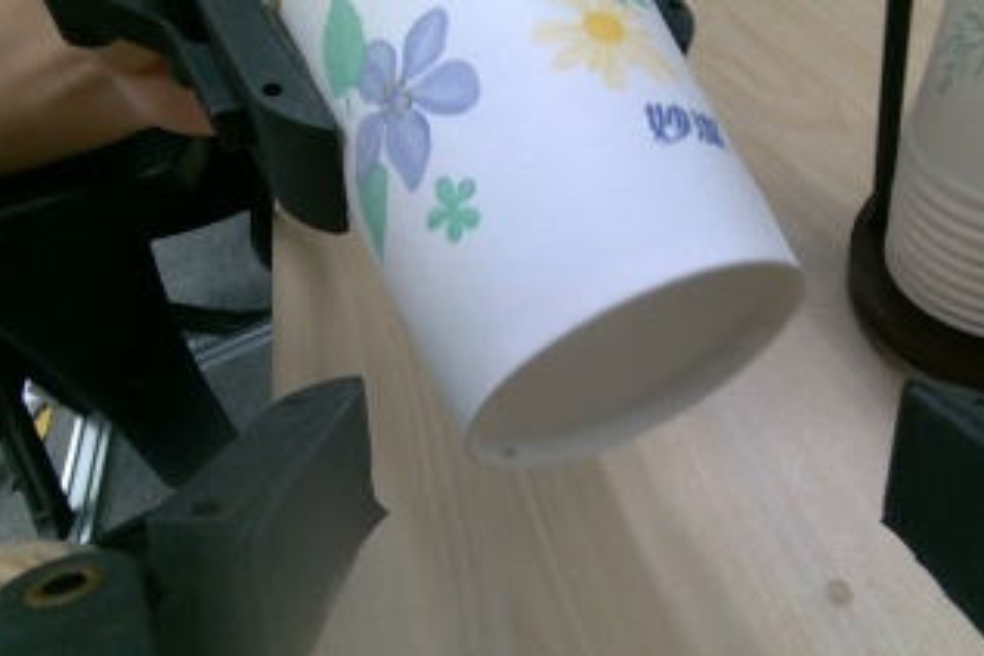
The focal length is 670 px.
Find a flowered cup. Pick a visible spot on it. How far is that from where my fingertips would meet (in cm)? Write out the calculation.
Where the fingertips would meet: pixel (621, 409), depth ≈ 11.2 cm
Flowered cup: pixel (561, 215), depth ≈ 7.7 cm
Forward = object depth - fingertip depth = 7.7 - 11.2 = -3.5 cm
Right of the fingertips ≈ -1.0 cm
Down from the fingertips ≈ -2.4 cm
Distance = √(forward² + right² + down²) = √((-3.5)² + (-1.0)² + (-2.4)²) = 4.4 cm
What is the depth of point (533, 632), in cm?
17.9
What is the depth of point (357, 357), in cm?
26.1
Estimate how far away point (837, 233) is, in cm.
24.0
